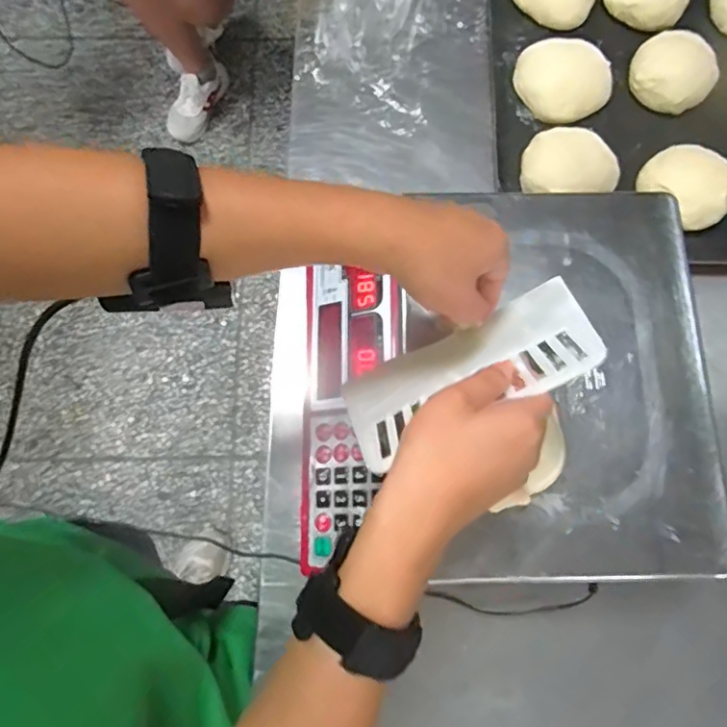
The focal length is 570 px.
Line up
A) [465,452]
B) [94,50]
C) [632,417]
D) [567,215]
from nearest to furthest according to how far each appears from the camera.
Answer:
[465,452]
[632,417]
[567,215]
[94,50]

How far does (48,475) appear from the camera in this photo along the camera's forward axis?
4.154ft

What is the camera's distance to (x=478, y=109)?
0.60 m

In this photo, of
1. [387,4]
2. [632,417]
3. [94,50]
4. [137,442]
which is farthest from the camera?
[94,50]

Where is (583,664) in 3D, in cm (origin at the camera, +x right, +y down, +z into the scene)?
(17.6, 24.0, 45.6)

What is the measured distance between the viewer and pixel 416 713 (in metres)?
0.46

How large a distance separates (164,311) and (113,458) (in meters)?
0.35

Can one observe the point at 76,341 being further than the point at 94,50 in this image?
No

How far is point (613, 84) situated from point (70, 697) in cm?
68.4

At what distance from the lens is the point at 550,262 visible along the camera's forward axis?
443mm

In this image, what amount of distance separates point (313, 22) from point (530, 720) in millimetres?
710

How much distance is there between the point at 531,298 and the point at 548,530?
16.0cm

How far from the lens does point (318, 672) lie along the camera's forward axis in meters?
0.27

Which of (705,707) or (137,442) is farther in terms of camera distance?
(137,442)

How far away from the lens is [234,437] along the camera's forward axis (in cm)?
130.7

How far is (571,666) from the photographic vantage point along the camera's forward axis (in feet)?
1.50

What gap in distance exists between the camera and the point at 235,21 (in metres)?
1.60

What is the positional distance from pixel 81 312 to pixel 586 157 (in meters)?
1.18

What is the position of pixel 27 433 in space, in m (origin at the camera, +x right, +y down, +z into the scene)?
(-0.751, 0.155, 1.288)

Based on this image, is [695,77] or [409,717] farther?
[695,77]

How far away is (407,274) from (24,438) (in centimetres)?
128.0

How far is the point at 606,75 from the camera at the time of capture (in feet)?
1.92

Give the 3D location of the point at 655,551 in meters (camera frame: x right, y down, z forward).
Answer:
(0.200, 0.129, 0.389)
